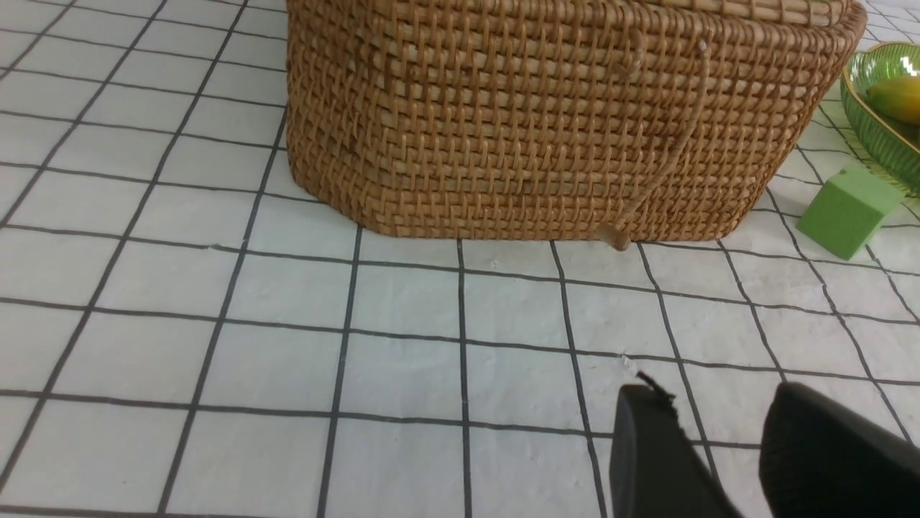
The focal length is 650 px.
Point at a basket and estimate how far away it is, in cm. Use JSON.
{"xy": [545, 122], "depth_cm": 28.1}
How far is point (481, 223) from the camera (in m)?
0.317
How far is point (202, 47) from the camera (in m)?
0.418
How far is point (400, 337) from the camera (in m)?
0.278
